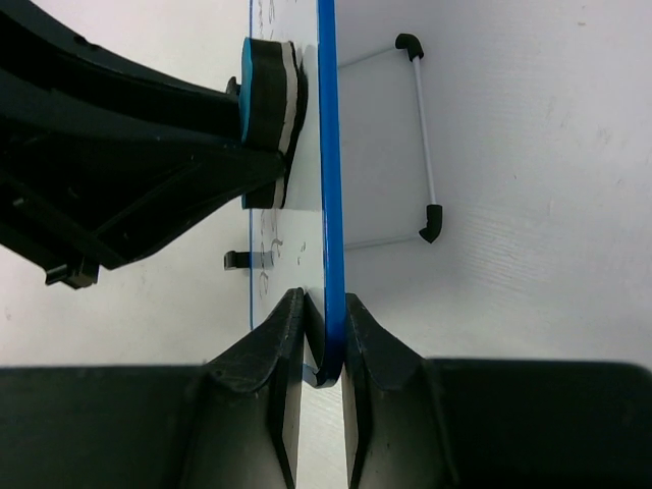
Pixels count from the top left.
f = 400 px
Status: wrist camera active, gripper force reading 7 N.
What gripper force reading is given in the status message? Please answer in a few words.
7 N
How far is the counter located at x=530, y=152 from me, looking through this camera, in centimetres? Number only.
25.4
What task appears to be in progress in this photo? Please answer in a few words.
Erasing a whiteboard
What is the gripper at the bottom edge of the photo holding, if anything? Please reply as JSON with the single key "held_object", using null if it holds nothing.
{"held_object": "whiteboard"}
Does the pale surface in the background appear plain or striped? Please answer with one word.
Plain
